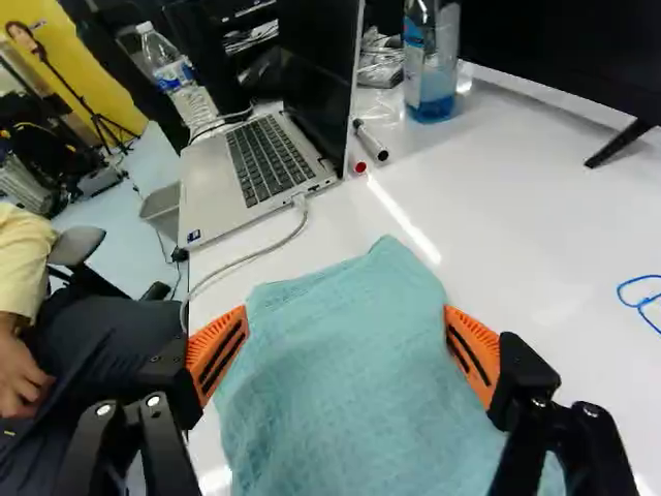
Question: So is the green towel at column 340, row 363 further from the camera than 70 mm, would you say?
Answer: yes

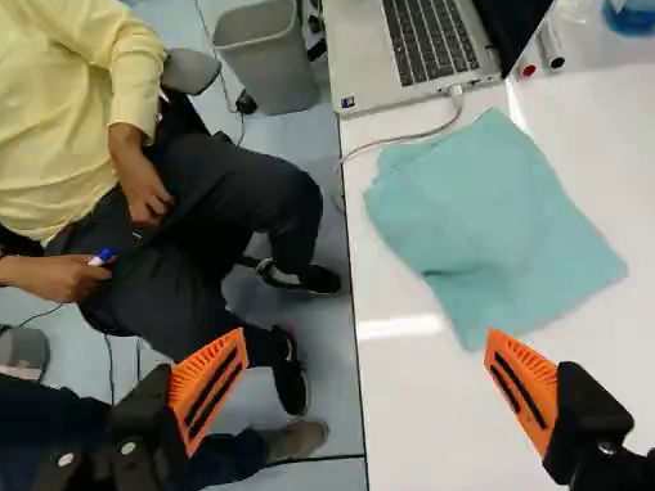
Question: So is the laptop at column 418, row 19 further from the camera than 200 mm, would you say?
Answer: yes

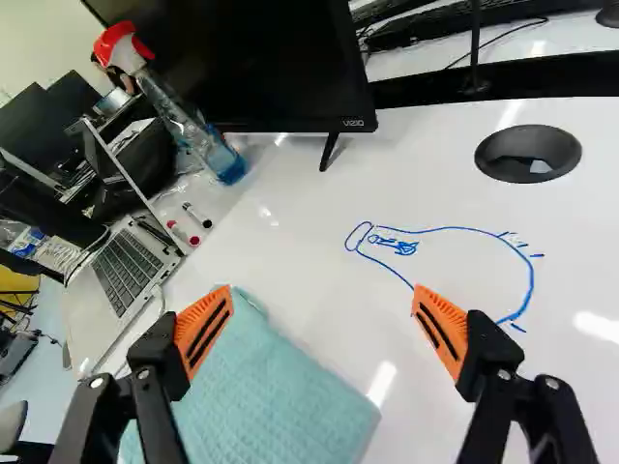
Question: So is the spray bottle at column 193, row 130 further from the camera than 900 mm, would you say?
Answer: no

